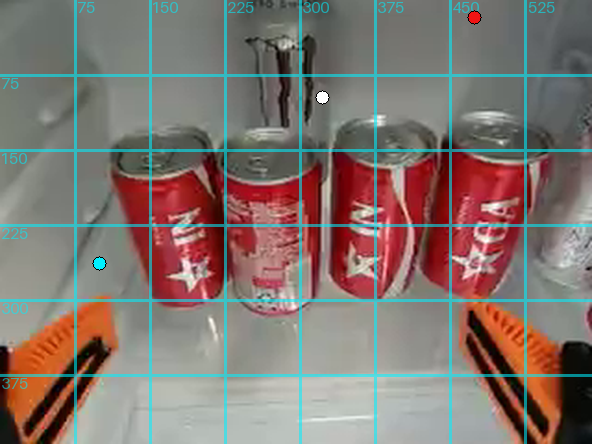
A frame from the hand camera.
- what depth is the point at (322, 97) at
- 0.328 m
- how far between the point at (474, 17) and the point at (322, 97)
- 0.138 m
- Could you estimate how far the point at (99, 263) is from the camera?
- 0.349 m
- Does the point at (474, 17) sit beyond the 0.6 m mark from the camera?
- no
